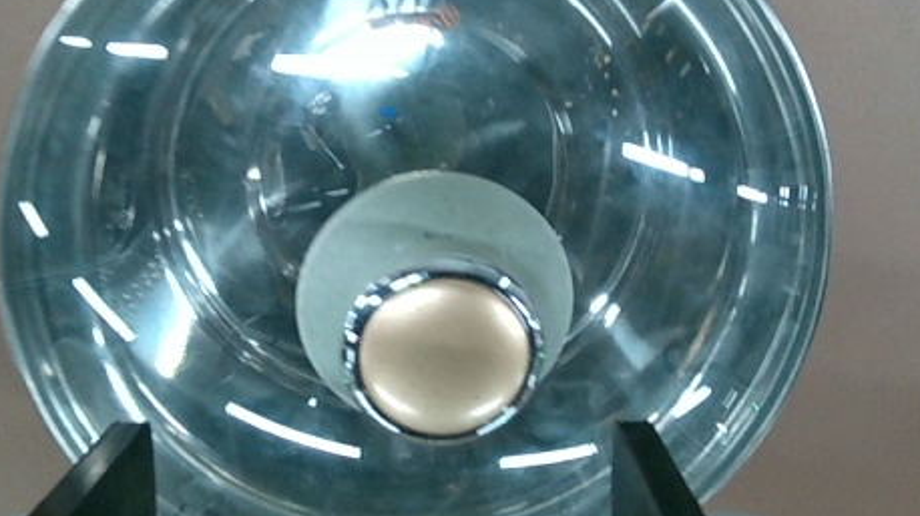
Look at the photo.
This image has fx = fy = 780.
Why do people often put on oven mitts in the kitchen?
To protect their hands from heat
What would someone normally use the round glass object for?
Covering a pot or pan
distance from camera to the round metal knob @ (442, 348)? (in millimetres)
174 mm
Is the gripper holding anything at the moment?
It doesn't appear to be holding anything
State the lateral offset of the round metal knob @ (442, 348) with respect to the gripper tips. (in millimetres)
Right: 12 mm
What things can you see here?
A round glass lid with a shiny knob, a brownish surface beneath it, and two dark gripper fingers.
